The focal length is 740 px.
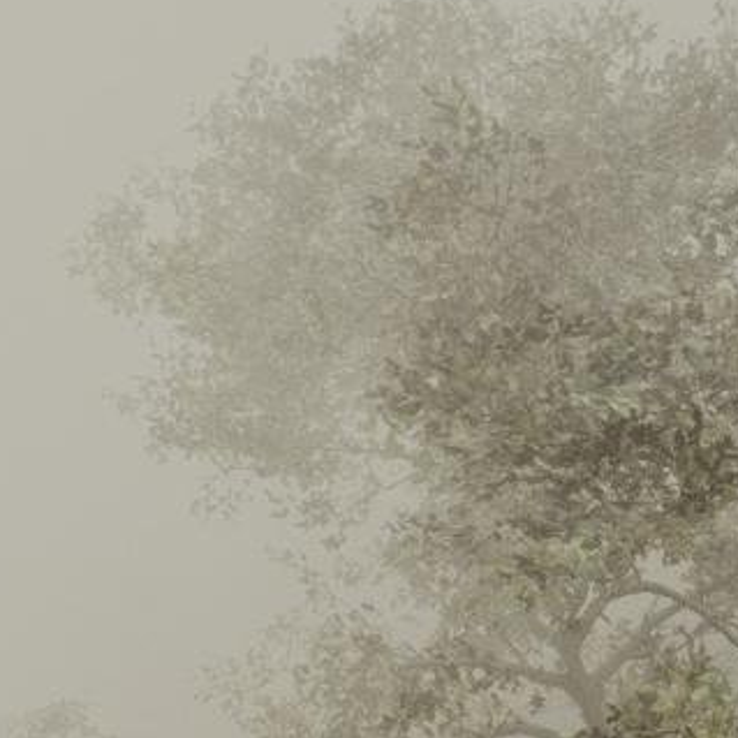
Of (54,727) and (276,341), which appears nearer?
(276,341)

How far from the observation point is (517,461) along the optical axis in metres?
7.13

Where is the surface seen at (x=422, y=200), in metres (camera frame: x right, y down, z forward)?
(0.57, -1.78, 7.92)

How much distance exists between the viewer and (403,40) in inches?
497

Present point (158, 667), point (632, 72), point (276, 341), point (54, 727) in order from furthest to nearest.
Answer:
point (158, 667)
point (54, 727)
point (632, 72)
point (276, 341)

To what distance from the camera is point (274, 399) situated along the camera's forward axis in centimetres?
1363

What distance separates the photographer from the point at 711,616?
9115mm

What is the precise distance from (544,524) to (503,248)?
446 centimetres

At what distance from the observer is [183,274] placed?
33.1 ft

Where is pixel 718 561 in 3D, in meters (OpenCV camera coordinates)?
(5.97, 3.28, 12.38)

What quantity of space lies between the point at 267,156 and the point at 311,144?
1.06 meters

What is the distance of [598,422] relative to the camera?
7.96m

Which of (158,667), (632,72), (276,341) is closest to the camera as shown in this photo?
(276,341)

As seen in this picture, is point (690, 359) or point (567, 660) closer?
point (690, 359)

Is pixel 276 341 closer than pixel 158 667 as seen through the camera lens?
Yes

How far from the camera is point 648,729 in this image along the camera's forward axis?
23.2 ft

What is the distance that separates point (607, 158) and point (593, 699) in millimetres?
8603

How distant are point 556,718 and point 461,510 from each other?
23.9 meters

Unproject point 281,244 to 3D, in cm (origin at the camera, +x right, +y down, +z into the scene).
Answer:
(-143, -203, 1226)
